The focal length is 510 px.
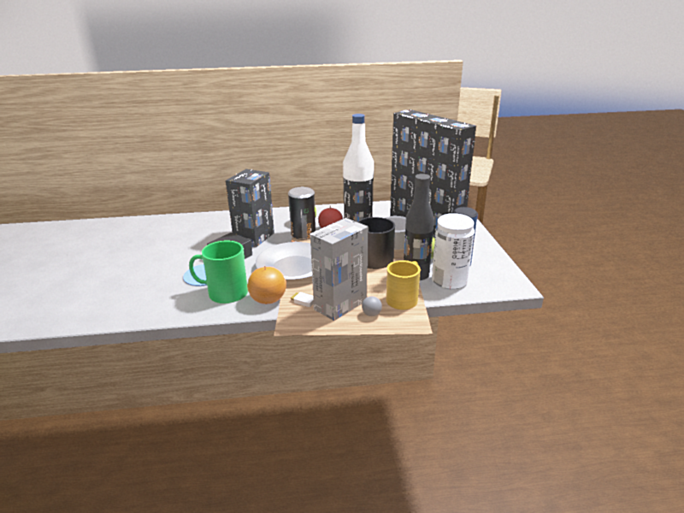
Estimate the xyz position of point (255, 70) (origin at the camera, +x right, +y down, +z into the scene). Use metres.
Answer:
(-0.239, -0.511, 1.408)

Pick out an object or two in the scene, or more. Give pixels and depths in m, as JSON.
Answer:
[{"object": "mug", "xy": [222, 272], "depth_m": 1.026}, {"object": "box", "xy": [433, 157], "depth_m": 1.177}, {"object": "plug", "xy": [303, 299], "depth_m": 1.049}]

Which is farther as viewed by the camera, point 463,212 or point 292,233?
point 292,233

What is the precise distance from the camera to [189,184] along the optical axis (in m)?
1.539

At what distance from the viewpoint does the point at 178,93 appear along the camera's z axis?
1412 millimetres

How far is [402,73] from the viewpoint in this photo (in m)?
1.459

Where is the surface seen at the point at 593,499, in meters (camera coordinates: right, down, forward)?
(0.771, 0.745, 1.568)

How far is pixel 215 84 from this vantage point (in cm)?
141.2

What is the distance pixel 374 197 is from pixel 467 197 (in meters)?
0.473

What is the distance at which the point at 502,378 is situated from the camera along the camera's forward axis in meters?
2.040

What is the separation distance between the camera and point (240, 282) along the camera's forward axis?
1.059 m

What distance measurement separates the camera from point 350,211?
1299mm

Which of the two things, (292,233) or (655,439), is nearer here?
(292,233)

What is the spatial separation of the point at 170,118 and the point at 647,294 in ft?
7.759

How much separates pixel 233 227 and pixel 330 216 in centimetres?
24.4

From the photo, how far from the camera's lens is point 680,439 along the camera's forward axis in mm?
1762

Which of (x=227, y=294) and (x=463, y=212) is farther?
(x=463, y=212)

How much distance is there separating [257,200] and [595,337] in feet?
5.714
